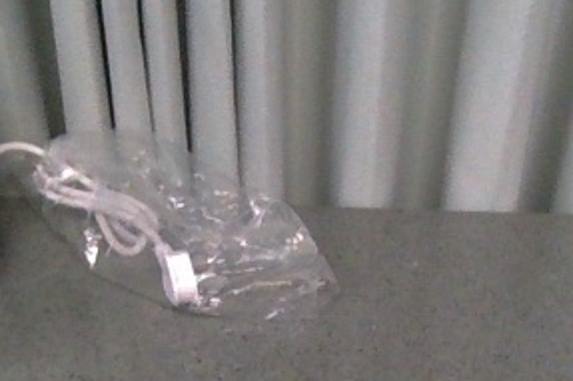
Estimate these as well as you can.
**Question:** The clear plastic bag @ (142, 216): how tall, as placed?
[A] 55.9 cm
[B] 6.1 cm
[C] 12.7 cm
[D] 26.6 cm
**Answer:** [B] 6.1 cm

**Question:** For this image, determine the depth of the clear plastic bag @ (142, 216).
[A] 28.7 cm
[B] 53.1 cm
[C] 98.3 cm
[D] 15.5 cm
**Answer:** [B] 53.1 cm

